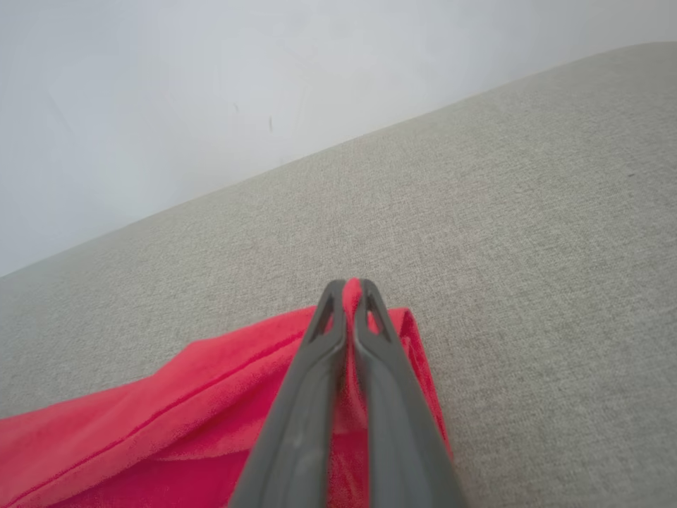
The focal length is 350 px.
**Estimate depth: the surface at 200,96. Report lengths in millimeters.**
464 mm.

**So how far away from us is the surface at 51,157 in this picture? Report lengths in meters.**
0.52 m.

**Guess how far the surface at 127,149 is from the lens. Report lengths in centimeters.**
51 cm.

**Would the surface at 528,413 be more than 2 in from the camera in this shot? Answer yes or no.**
Yes.

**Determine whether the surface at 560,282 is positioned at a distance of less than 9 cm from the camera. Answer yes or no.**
No.

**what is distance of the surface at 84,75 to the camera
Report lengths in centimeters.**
45 cm.

